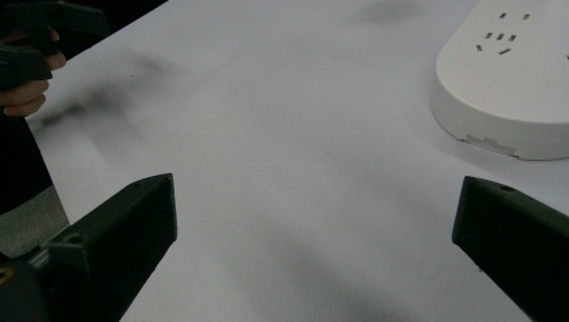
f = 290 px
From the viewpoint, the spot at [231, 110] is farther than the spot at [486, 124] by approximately 4in.
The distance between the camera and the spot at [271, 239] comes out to 7in.
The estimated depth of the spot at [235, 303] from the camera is 6in.
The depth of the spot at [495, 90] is 6in.
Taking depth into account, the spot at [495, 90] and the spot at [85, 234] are 7in apart.
